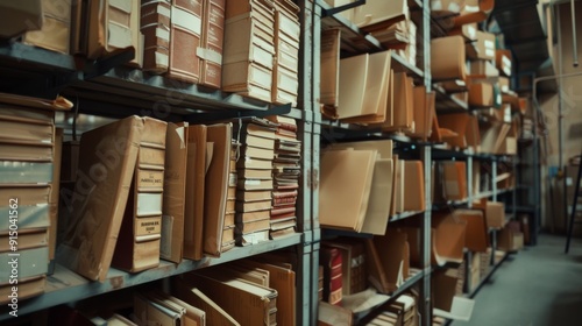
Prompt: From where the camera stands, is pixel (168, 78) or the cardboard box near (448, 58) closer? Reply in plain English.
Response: Pretty sure it's pixel (168, 78).

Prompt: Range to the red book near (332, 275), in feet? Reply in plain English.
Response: The camera is 5.1 ft from the red book near (332, 275).

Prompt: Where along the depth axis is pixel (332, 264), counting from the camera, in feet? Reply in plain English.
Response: Estimated at 5.1 ft.

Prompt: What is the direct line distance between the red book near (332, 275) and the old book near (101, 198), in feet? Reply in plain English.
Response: I'd say 3.1 ft.

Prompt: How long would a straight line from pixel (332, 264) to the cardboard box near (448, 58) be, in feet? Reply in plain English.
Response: Looks like 4.5 ft.

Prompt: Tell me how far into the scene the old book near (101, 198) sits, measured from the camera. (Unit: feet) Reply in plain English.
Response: About 3.0 ft.

